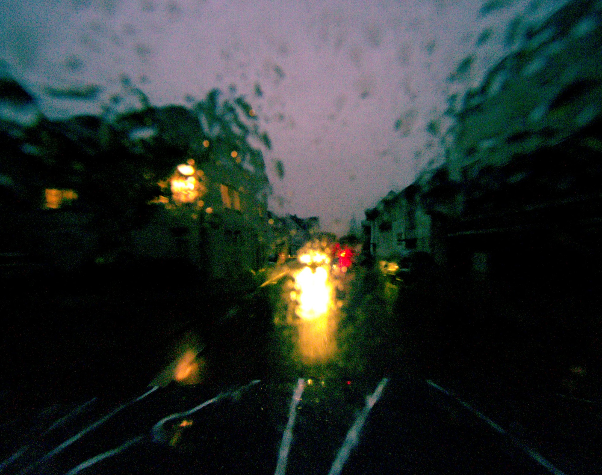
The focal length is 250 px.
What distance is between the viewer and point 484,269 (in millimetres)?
10962

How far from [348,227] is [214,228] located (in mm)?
26066

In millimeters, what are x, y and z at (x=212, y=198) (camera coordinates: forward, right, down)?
(12475, -4378, -1924)

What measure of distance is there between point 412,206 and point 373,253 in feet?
60.3

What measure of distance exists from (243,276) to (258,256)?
323 cm

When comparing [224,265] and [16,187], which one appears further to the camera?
[16,187]

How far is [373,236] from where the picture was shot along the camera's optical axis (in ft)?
134

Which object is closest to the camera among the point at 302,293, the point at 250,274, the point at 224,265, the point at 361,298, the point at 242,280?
the point at 361,298

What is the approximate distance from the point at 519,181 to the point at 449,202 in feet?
15.0

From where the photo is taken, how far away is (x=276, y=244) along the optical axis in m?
57.4

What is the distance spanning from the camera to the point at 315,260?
94.8 feet

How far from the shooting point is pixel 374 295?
29.2 ft

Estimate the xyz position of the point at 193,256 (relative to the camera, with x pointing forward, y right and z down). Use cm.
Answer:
(1242, -541, 94)

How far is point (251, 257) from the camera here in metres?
17.3

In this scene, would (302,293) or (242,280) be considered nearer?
(302,293)

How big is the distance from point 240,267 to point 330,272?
21.7 feet

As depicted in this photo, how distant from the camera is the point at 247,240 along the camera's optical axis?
16.8 meters

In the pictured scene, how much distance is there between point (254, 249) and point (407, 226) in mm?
15098

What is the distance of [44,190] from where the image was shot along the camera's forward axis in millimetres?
14205

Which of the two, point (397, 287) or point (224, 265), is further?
point (224, 265)

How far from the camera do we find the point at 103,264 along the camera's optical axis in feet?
38.2

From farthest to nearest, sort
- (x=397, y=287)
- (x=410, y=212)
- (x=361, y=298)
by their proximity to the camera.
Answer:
(x=410, y=212) > (x=397, y=287) > (x=361, y=298)

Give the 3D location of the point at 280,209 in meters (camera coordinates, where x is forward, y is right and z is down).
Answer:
(79.50, -6.52, -8.82)
